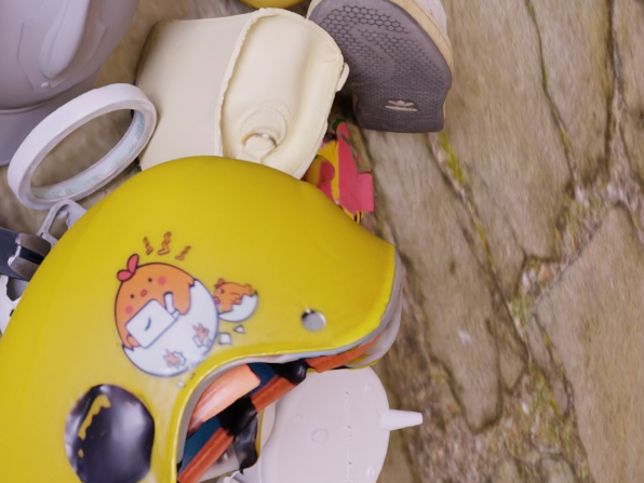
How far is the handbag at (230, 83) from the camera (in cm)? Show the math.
Edges: (136, 76), (348, 76)
Physical span ≈ 12.9 cm
Span in the image = 348 - 136 = 212 px
Focal length ≈ 990 px
Distance = focal length · physical span / span in the image = 990 · 12.9 / 212 = 60.2 cm
